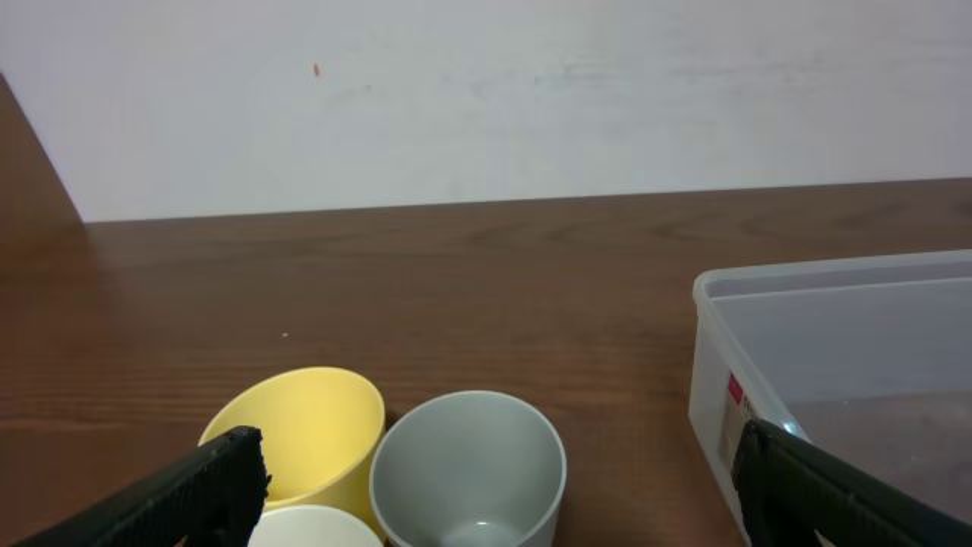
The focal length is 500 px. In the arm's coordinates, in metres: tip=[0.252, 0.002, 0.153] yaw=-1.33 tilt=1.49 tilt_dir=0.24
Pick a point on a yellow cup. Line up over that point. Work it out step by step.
Yellow cup: pixel (315, 407)
Where the gripper would land: below the picture
Error right in the picture ≈ -0.094 m
Error up in the picture ≈ 0.118 m
Picture right, in the arm's axes = (cos(yaw), sin(yaw)) = (cos(-1.33), sin(-1.33)) = (0.238, -0.971)
Picture up, in the arm's axes = (-sin(yaw), cos(yaw)) = (0.971, 0.238)
Move = error right × picture right + error up × picture up = -0.094 × (0.238, -0.971) + 0.118 × (0.971, 0.238) = (0.092, 0.119) m
Target = tip + move = (0.252, 0.002) + (0.092, 0.119) = (0.344, 0.121) m
Distance to move = √(0.092² + 0.119²) = 0.150 m
Lined up before moving (within 0.02 m)? 0.150 ≥ 0.02, so no
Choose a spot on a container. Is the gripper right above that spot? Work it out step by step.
Container: pixel (836, 336)
Where the gripper would land: below the picture
Error right in the picture ≈ 0.203 m
Error up in the picture ≈ 0.167 m
Picture right, in the arm's axes = (cos(yaw), sin(yaw)) = (cos(-1.33), sin(-1.33)) = (0.238, -0.971)
Picture up, in the arm's axes = (-sin(yaw), cos(yaw)) = (0.971, 0.238)
Move = error right × picture right + error up × picture up = 0.203 × (0.238, -0.971) + 0.167 × (0.971, 0.238) = (0.210, -0.157) m
Target = tip + move = (0.252, 0.002) + (0.210, -0.157) = (0.462, -0.155) m
Distance to move = √(0.210² + (-0.157)²) = 0.262 m
Lined up (within 0.02 m)? 0.262 ≥ 0.02, so no
